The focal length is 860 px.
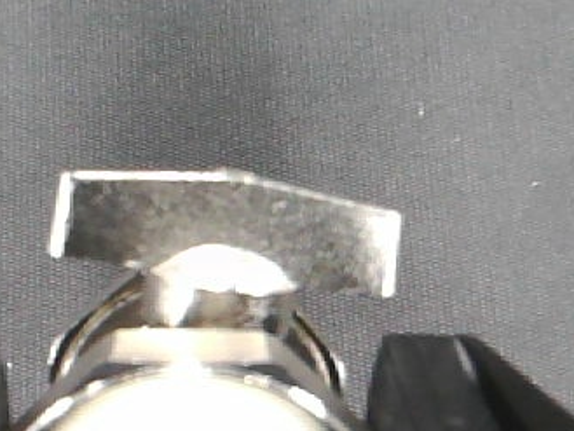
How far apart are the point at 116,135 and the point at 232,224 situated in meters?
0.222

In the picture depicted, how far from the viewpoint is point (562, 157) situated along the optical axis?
0.340 m

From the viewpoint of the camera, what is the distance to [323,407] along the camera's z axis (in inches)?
3.98

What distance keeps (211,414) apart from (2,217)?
0.242m

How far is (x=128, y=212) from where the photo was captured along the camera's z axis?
112 mm

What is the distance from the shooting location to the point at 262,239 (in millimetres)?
115

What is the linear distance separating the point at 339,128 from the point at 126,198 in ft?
0.750

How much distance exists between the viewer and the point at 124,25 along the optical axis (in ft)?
1.088

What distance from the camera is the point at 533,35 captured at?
13.66 inches

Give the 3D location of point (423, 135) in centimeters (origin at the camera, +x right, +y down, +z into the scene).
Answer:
(5.1, -3.1, 33.6)

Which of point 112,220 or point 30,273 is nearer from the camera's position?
point 112,220

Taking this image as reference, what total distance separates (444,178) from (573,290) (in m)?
0.060

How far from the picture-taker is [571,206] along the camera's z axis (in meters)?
0.336

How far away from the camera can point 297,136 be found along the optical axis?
0.332m

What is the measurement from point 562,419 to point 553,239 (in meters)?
0.248

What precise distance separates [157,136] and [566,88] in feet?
0.515

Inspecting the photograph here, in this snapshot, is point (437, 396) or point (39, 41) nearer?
point (437, 396)

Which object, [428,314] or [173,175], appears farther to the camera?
[428,314]

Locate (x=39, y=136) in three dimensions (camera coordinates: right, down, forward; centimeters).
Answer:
(-9.4, -3.0, 32.1)

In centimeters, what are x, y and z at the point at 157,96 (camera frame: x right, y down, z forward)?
(-5.0, -4.6, 32.9)

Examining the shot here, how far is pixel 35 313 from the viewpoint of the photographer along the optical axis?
0.311m

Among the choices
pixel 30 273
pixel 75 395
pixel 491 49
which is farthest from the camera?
pixel 491 49

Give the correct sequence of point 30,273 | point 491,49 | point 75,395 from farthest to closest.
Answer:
point 491,49, point 30,273, point 75,395
